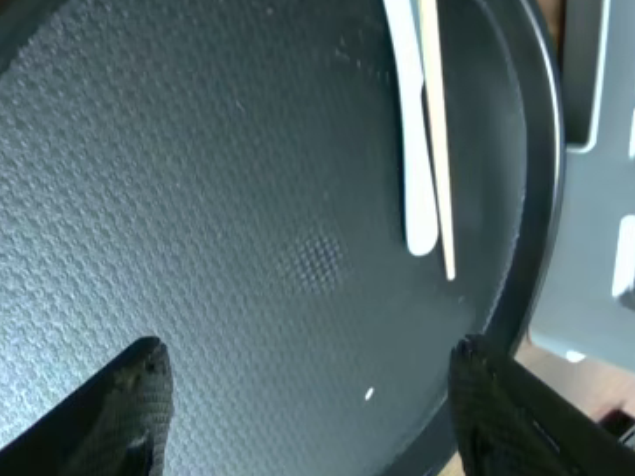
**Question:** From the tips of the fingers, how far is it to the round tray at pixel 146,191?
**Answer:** The round tray at pixel 146,191 is 5.7 inches away.

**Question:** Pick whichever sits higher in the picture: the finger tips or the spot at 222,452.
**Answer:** In the picture, the finger tips appear higher than the spot at 222,452.

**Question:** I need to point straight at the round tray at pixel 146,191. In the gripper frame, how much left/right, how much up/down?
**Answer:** Go 2.5 inches to the left and 1.4 inches down.

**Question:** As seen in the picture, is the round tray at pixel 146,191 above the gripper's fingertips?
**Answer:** Yes.

